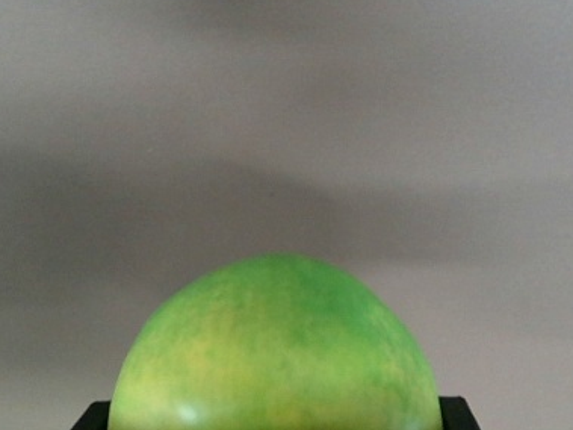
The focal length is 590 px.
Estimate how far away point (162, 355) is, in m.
0.124
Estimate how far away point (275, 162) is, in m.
0.238
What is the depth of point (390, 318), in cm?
14.0
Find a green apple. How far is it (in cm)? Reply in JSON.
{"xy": [275, 421], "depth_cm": 11.4}
